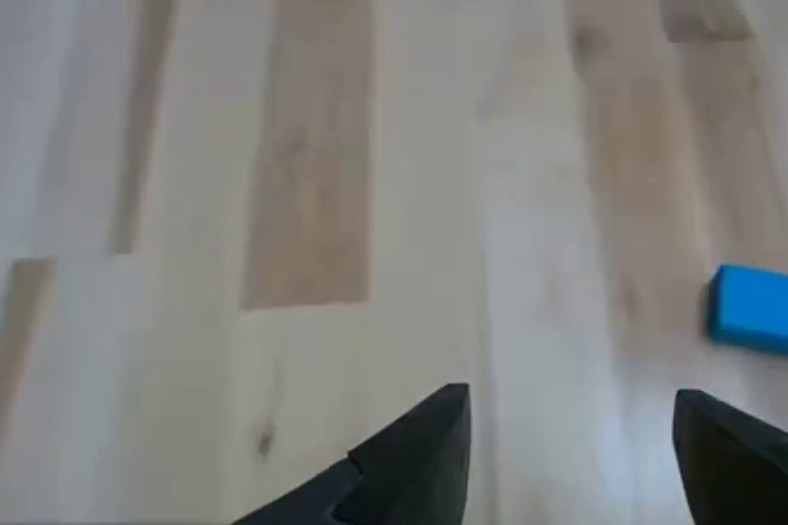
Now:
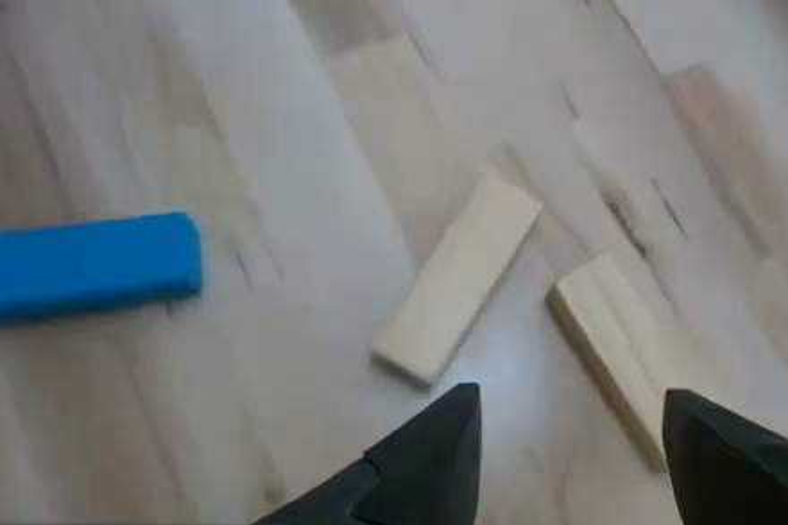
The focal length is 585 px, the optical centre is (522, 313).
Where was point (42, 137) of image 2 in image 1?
[780, 195]
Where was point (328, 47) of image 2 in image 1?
out of view
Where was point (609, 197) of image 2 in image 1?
out of view
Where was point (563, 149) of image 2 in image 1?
out of view
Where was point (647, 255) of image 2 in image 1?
out of view
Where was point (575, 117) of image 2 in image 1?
out of view
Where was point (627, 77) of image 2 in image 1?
out of view
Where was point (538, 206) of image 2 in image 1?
out of view
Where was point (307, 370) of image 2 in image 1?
out of view
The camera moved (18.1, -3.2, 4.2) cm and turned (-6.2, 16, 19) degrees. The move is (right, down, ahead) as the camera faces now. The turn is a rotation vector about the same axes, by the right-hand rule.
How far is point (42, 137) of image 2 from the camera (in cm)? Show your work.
In image 1: (780, 195)
Lens distortion: too large to triangulate
Depth ≈ 20.2 cm
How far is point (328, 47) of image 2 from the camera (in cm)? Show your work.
In image 1: out of view, so can't triangulate
Depth ≈ 23.1 cm
